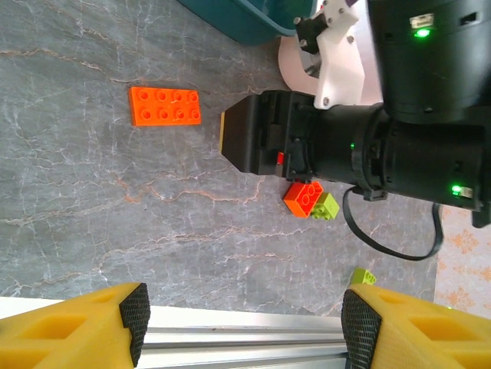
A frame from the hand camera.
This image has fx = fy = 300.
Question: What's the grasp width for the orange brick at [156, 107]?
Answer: 0.032 m

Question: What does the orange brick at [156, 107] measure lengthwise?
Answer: 0.064 m

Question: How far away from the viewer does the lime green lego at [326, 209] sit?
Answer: 0.381 m

